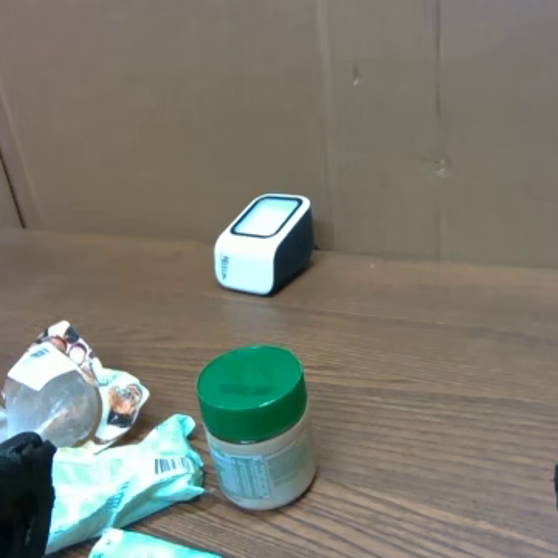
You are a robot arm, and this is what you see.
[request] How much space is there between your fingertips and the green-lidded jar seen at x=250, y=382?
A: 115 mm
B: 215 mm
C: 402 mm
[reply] B
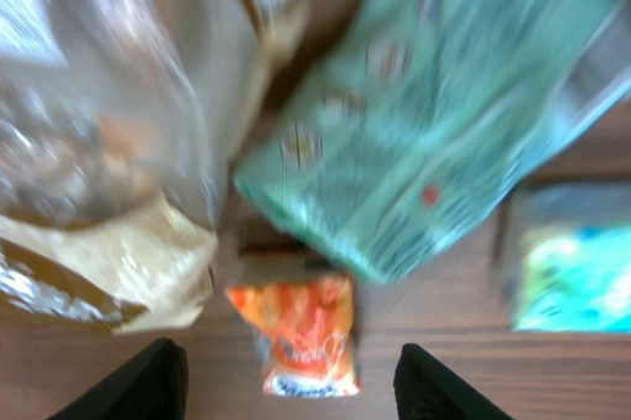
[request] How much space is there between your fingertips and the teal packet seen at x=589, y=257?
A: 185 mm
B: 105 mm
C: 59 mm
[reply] B
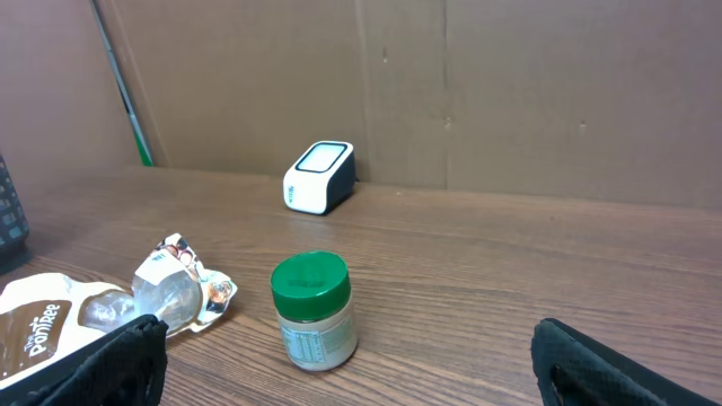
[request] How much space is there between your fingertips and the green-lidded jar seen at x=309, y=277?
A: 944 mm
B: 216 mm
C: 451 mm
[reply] B
